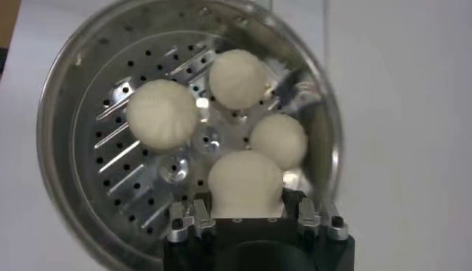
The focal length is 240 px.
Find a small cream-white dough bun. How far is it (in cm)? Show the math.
Location: (161, 109)
Edge pixels: (151, 81), (173, 147)
Size in pixels = √((173 - 151)² + (147 - 81)²) = 70 px
Real size ≈ 7.2 cm
Depth = focal length · real size / size in pixels = 240 · 7.2 / 70 = 24.7 cm
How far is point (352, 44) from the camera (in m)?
0.530
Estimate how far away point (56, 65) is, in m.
0.193
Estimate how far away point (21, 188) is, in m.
0.349
